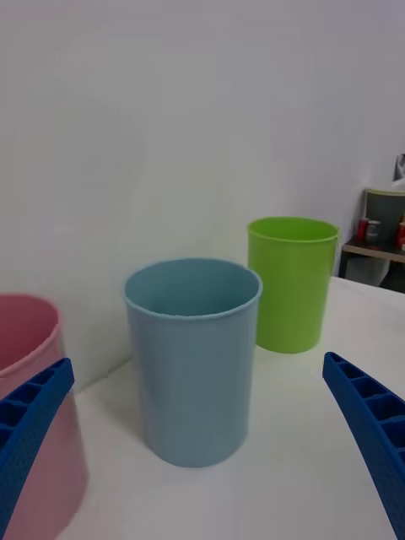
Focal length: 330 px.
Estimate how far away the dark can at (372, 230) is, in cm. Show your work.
Real size ≈ 10.9 cm
Edge pixels: (372, 220), (372, 243)
Apparent size = 243 - 220 = 23 px
Depth = focal length * real size / apparent size = 330 * 10.9 / 23 = 156.4 cm
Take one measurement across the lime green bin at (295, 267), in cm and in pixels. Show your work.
Real size ≈ 26.8 cm
Edge pixels: (293, 218), (293, 352)
Apparent size = 352 - 218 = 134 px
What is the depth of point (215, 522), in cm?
35.7
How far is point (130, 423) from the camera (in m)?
0.483
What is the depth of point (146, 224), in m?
0.571
